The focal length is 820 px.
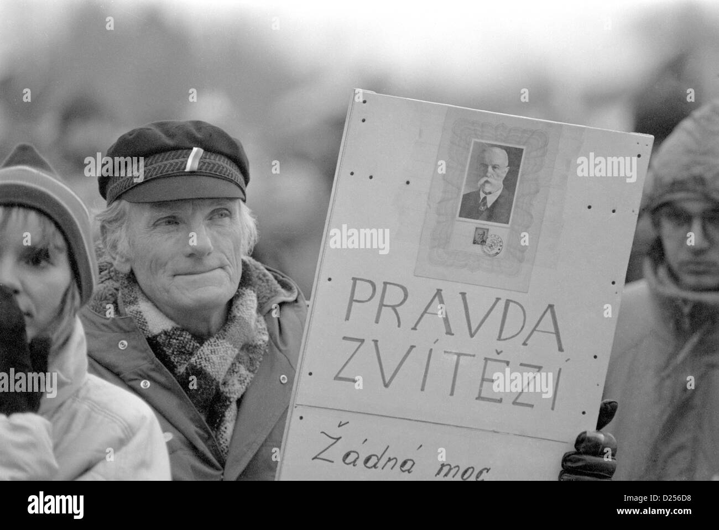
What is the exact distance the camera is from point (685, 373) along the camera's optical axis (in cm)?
303

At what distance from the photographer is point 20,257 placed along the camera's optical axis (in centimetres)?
266

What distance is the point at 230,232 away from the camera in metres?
2.80

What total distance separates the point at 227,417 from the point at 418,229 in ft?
2.97

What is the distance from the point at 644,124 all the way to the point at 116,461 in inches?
86.0

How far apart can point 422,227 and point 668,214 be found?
969 millimetres

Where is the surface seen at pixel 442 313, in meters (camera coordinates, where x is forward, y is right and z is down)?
(2.76, 0.28, 0.16)

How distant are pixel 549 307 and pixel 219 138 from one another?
126cm

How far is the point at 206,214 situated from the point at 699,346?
1.85m

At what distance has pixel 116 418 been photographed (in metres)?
2.69

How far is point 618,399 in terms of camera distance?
3.02 metres

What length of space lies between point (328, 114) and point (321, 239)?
435 mm

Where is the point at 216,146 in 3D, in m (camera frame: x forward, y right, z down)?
(2.80, -0.49, -0.41)

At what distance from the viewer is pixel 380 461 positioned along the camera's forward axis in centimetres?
274

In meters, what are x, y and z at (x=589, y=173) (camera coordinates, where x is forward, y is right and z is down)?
(2.78, 0.78, -0.31)

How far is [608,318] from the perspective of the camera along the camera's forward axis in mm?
2791

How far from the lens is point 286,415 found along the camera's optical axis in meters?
2.80

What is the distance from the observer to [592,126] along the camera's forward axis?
9.61ft
